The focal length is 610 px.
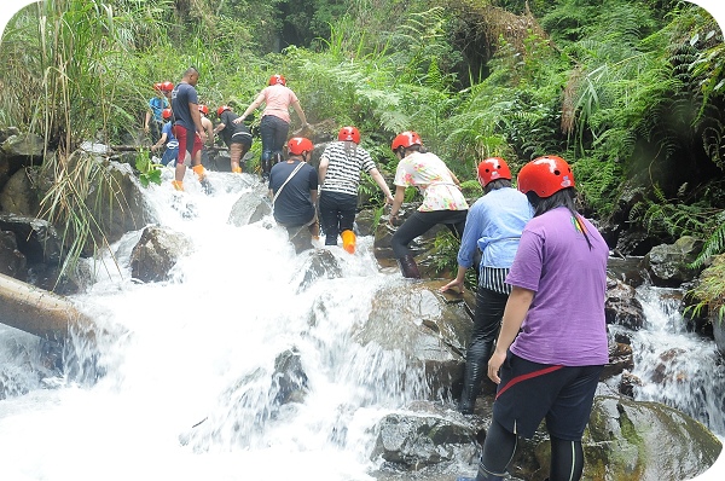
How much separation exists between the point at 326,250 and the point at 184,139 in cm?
313

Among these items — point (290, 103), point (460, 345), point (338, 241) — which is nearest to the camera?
point (460, 345)

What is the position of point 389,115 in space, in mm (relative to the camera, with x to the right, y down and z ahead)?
(440, -2023, 9820)

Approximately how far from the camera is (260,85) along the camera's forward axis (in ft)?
48.5

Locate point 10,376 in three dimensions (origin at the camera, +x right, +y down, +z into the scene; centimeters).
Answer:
(-336, 130, 580)

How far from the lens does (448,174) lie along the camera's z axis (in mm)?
6152

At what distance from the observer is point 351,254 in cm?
778

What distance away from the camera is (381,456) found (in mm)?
4531

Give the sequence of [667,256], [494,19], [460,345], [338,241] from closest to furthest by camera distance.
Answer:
[460,345], [667,256], [338,241], [494,19]

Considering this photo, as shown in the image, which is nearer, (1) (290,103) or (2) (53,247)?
(2) (53,247)

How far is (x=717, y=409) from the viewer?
208 inches

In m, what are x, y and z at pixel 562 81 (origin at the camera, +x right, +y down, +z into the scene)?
(3.08, -2.45, 9.36)

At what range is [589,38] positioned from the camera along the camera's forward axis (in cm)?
1034

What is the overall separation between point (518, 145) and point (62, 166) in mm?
6465

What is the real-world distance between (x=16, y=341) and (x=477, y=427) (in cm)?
449

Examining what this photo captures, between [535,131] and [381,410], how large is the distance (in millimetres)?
5748

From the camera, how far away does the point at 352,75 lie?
10922 mm

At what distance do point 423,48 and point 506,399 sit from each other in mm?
10559

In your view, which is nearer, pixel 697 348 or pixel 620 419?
pixel 620 419

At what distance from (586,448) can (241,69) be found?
13.9m

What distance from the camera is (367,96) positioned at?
10133mm

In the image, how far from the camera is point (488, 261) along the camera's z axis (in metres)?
4.48

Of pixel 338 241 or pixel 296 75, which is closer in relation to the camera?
pixel 338 241
